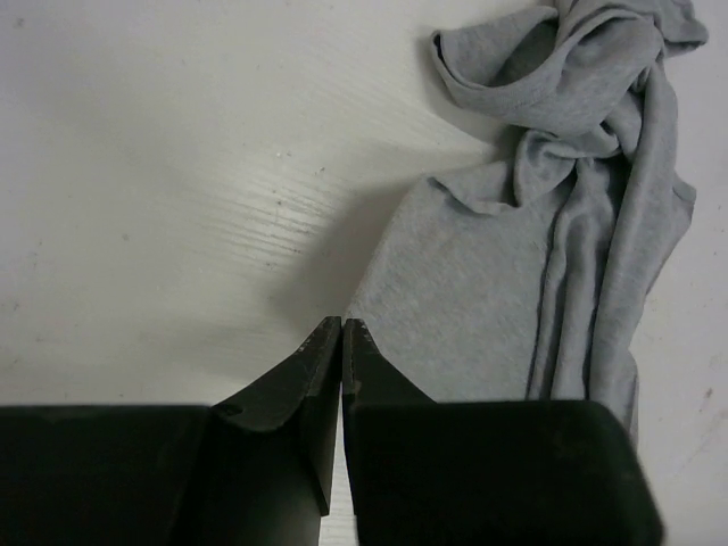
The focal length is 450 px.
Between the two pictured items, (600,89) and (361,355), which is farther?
(600,89)

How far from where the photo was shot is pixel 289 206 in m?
0.211

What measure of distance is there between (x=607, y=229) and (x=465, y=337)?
12.3cm

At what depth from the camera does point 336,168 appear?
221 mm

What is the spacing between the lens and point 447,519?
1.14 inches

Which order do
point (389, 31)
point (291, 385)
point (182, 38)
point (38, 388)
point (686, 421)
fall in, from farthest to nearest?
point (686, 421)
point (389, 31)
point (182, 38)
point (38, 388)
point (291, 385)

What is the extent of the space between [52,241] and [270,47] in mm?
127

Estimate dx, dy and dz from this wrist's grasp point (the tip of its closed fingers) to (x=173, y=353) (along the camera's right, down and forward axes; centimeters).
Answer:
(-7.4, 1.5, 4.1)

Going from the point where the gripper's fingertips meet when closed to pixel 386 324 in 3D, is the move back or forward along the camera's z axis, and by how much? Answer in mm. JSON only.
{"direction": "forward", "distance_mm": 80}

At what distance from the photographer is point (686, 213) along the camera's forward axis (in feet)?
1.101

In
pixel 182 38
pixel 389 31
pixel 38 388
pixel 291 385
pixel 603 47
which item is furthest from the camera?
pixel 603 47

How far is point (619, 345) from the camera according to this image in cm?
28.0

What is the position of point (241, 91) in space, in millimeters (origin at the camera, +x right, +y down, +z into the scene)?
(-52, -85, 201)

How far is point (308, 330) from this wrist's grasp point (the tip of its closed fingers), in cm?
7.0

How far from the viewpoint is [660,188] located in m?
0.286

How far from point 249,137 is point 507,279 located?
0.549ft

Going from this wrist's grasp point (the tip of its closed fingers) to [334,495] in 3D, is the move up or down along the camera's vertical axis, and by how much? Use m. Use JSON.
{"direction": "down", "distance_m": 0.038}

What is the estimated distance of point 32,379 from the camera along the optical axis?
16.8 cm

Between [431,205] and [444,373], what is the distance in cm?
9.3

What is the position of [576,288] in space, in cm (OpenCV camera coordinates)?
(13.9, 0.6, 27.7)

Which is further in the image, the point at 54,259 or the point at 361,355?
the point at 54,259

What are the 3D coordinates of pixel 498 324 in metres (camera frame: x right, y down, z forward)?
(0.086, 0.027, 0.264)

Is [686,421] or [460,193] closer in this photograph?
[460,193]

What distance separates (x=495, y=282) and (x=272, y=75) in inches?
6.52

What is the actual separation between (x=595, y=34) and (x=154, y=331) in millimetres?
290

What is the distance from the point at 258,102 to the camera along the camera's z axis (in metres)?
0.204

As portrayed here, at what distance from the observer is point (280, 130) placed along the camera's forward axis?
0.209 meters
